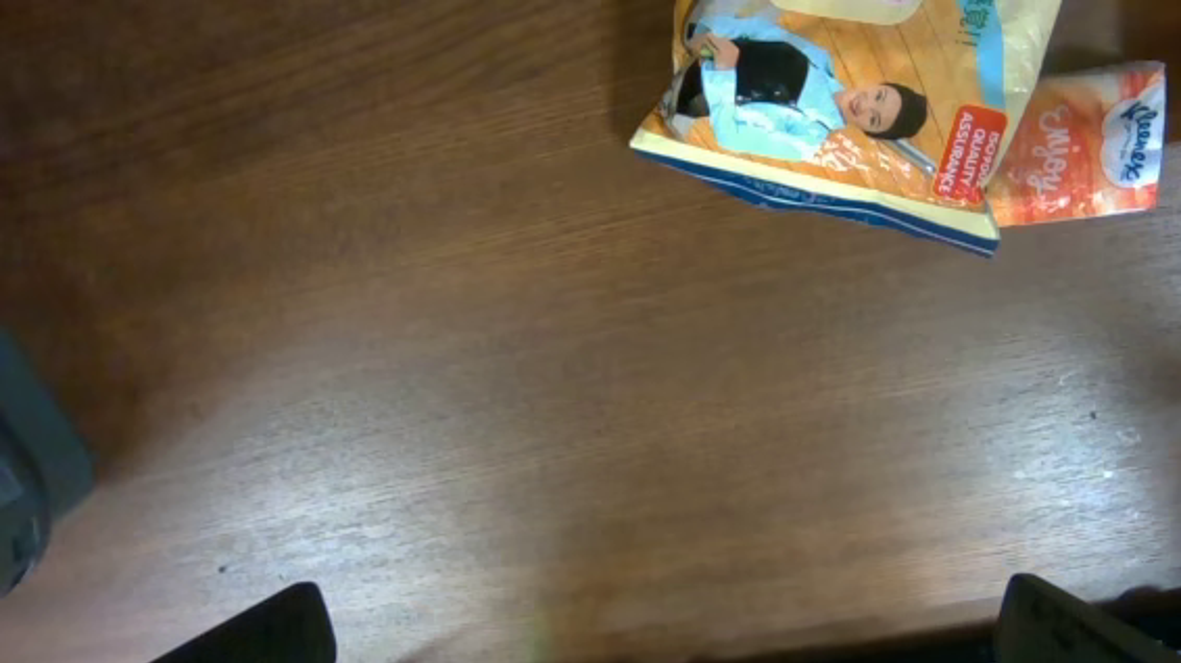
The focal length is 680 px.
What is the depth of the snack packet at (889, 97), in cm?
22.4
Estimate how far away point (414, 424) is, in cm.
33.0
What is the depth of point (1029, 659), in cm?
8.7
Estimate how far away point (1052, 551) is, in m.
0.343
